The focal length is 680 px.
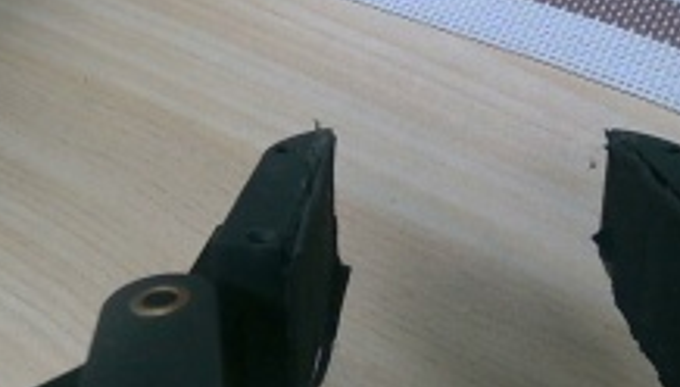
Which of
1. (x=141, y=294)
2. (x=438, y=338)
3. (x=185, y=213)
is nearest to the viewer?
(x=141, y=294)

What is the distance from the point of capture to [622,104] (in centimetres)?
13.2

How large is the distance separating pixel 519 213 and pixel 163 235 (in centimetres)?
7.3

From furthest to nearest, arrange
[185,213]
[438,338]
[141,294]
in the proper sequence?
[185,213] > [438,338] > [141,294]

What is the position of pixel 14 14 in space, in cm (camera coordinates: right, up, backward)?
(-8.5, 4.8, -18.4)

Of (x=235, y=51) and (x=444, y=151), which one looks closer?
(x=444, y=151)

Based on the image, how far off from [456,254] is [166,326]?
0.07 metres

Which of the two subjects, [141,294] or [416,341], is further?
[416,341]

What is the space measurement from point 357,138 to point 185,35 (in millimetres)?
54

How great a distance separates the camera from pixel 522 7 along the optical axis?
147mm

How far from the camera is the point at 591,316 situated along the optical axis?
118 millimetres

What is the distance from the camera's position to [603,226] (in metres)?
0.10

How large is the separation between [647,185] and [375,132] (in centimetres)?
7.1

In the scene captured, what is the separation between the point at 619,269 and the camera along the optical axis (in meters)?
0.09

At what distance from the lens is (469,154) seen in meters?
0.14

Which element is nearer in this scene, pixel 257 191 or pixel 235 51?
pixel 257 191

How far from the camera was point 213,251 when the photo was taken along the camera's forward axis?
0.07 m

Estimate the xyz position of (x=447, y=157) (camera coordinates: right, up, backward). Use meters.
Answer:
(0.022, 0.007, -0.137)

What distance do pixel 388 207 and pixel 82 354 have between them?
0.07m

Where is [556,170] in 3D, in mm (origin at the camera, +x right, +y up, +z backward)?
(43, 5, -130)

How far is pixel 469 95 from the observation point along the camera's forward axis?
0.14 meters

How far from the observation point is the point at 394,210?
0.444 feet

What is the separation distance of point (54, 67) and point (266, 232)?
123 mm
